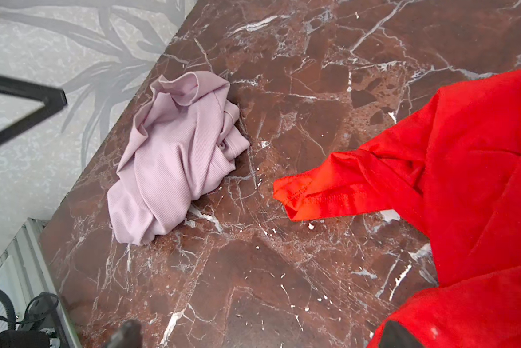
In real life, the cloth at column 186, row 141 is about 244 mm long.
